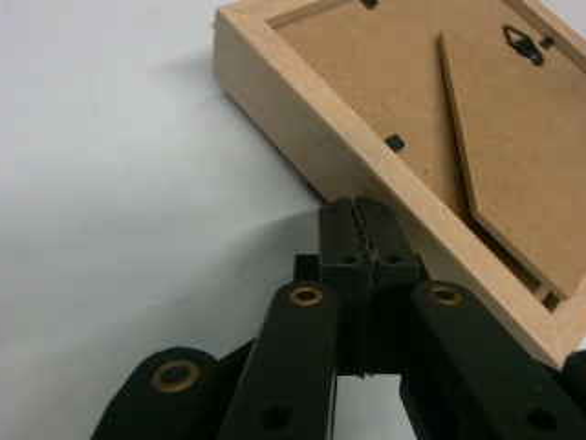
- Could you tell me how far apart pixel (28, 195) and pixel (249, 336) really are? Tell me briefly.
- That's roughly 6.8 cm.
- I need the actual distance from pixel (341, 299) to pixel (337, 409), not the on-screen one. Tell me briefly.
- They're about 4.4 cm apart.
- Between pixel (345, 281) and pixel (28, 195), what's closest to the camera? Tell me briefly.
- Pixel (345, 281) is nearer.
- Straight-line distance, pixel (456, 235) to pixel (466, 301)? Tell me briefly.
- That's roughly 2.5 cm.
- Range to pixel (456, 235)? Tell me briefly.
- Somewhere near 8.4 cm.
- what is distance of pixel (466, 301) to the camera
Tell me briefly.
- Approximately 6.3 cm.
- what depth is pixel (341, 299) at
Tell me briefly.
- 7.0 cm, roughly.
